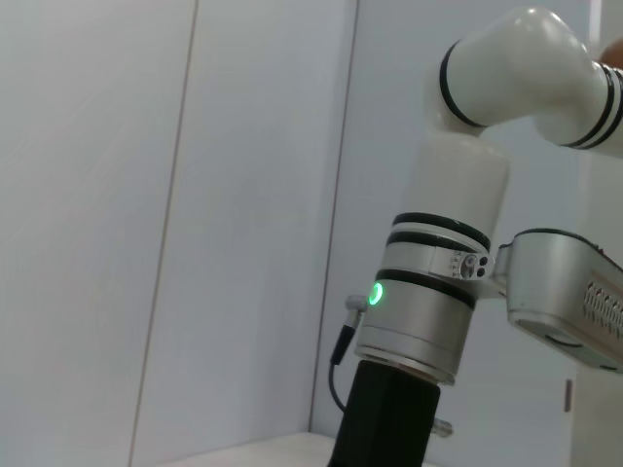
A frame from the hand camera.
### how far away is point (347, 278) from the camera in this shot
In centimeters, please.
99.4

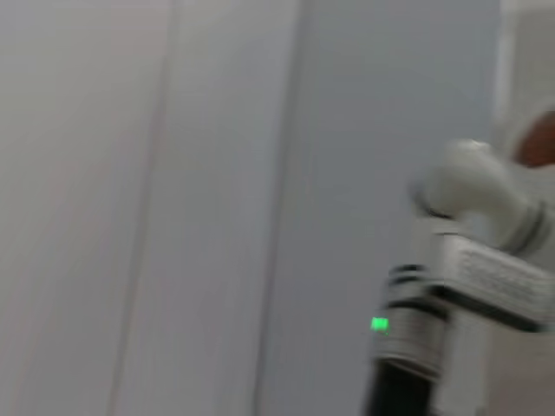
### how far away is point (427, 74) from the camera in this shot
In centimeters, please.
96.2

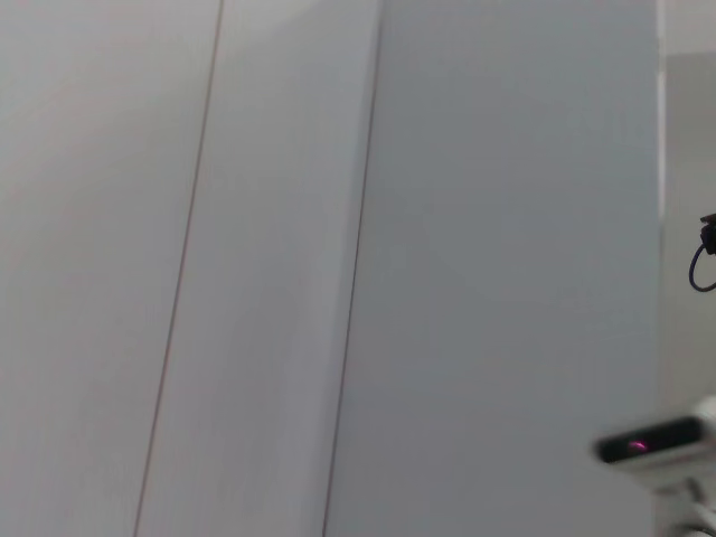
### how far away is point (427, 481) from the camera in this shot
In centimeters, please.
85.2

